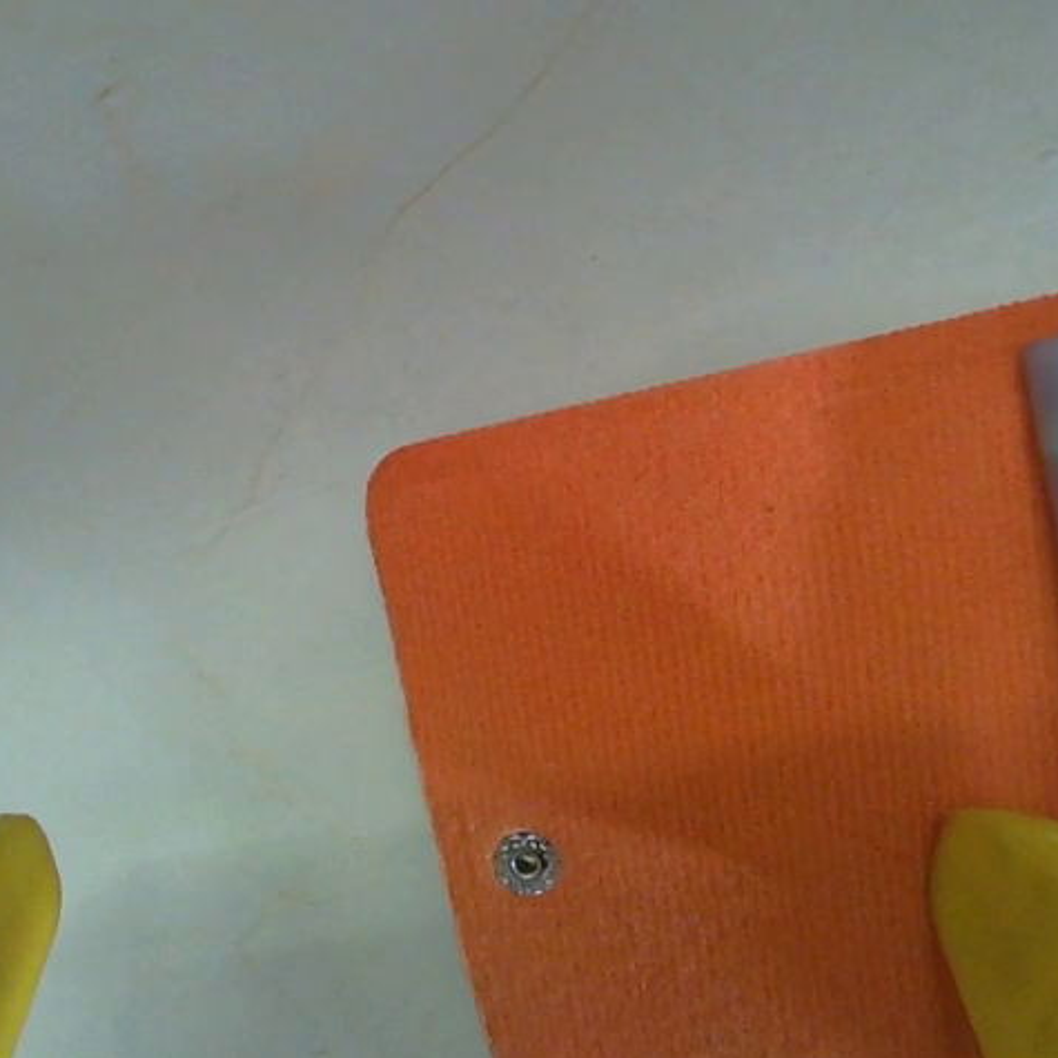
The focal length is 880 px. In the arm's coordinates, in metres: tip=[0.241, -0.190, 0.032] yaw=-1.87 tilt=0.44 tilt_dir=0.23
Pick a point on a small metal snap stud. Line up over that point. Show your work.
Small metal snap stud: at (526, 863)
Spot straight below the gripper: (514, 813)
Error right in the picture ≈ 0.001 m
Error up in the picture ≈ -0.006 m
Picture right, in the arm's axes = (cos(yaw), sin(yaw)) = (cos(-1.87), sin(-1.87)) = (-0.295, -0.956)
Picture up, in the arm's axes = (-sin(yaw), cos(yaw)) = (0.956, -0.295)
Move = error right · picture right + error up · picture up = 0.001 · (-0.295, -0.956) + (-0.006) · (0.956, -0.295) = (-0.006, 0.001) m
Target = tip + move = (0.241, -0.190) + (-0.006, 0.001) = (0.235, -0.189) m
Length of the move = √((-0.006)² + 0.001²) = 0.006 m
Lined up before the move (within 0.02 m)? 0.006 < 0.02, so yes
